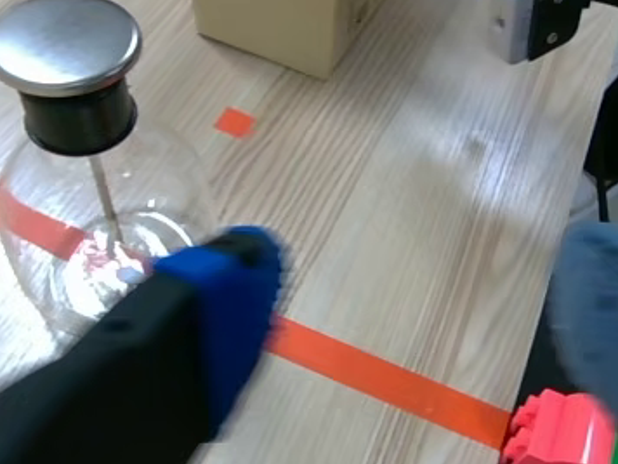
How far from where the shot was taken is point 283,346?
341 mm

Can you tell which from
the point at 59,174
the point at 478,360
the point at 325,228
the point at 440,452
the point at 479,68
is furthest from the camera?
the point at 479,68

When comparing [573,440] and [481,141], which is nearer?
[573,440]

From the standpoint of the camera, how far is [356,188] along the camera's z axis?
15.66 inches

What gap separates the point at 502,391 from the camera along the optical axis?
1.090ft

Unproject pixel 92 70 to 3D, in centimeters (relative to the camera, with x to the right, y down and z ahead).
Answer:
(-7.0, -5.3, 22.7)

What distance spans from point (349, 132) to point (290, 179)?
0.052 metres

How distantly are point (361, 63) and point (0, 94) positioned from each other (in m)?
0.225

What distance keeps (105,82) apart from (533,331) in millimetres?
244

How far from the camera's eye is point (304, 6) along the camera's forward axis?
1.331 ft

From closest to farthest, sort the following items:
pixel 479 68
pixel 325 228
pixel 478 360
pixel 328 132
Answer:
pixel 478 360 < pixel 325 228 < pixel 328 132 < pixel 479 68

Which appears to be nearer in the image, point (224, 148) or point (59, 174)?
point (59, 174)

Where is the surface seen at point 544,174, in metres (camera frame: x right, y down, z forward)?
(0.145, -0.035, 0.409)

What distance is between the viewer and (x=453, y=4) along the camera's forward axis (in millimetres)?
494

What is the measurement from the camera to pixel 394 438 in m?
0.318

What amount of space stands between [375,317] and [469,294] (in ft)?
0.175

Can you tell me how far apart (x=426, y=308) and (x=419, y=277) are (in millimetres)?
19

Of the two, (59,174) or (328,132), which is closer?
(59,174)

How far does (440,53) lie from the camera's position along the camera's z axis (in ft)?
1.525

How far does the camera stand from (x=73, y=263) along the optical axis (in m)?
0.291

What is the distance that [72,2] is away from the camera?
0.803ft

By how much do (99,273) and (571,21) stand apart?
0.768ft

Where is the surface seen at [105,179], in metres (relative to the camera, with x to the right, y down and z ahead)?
(-0.078, -0.020, 0.270)
